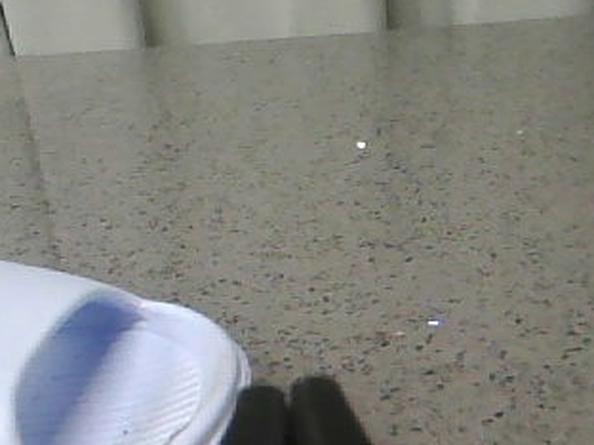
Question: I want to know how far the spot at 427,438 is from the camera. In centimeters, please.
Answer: 24.6 centimeters

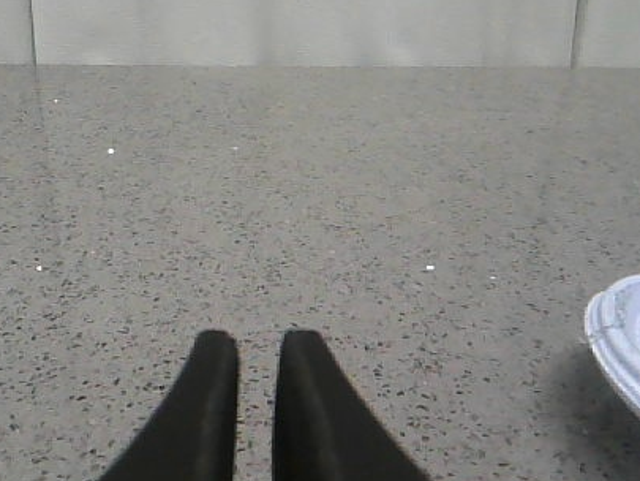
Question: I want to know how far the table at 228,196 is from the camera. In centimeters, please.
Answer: 39.9 centimeters

